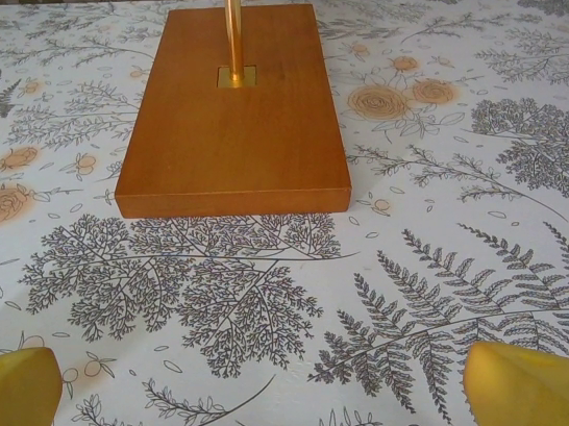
Should the gripper go up or down in the onboard camera view so it's aimed squarely at the gold stem at (x=229, y=2)?
(a) up
(b) down
a
Is the gold stem at (x=229, y=2) beyond where the jaws end up after a 300mm advance along their pointing direction?
(a) No
(b) Yes
a
Which way must you shift to be aligned with the gold stem at (x=229, y=2): left or right?
(a) right
(b) left
b
